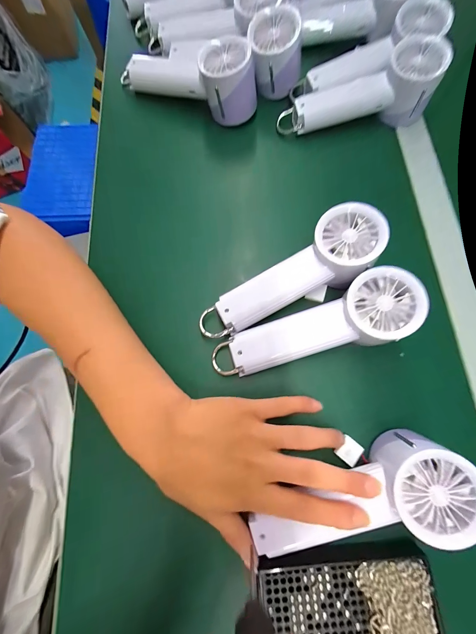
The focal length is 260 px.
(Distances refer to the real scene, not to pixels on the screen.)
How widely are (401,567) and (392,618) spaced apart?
0.04 meters

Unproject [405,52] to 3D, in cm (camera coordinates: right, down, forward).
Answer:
(19.1, -29.9, 28.7)

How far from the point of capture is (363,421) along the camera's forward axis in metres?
0.25

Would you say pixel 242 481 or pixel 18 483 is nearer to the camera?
pixel 242 481

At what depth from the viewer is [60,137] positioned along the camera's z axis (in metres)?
0.93

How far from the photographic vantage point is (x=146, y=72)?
351 mm

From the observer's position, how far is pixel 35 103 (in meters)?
1.17

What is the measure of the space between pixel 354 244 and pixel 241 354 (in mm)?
148

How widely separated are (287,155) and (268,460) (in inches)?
15.24

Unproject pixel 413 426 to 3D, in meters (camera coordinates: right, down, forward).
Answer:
(0.168, 0.105, 0.242)

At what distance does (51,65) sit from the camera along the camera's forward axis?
4.250 feet

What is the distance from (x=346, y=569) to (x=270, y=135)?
47.5 cm

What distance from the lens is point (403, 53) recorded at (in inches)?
11.34

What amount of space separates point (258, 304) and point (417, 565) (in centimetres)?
24.8

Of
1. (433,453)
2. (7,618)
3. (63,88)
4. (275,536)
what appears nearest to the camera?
(433,453)

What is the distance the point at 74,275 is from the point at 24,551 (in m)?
0.30

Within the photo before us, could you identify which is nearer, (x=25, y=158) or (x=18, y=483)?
(x=18, y=483)

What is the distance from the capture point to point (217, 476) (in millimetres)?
203

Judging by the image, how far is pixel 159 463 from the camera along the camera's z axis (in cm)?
20.7

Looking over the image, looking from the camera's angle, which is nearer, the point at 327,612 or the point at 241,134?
the point at 327,612

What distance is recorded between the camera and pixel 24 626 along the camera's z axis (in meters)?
0.28

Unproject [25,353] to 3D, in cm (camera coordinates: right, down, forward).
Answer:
(-31.8, 5.6, 41.1)

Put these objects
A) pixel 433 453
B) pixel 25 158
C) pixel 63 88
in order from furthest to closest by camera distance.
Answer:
pixel 63 88 → pixel 25 158 → pixel 433 453
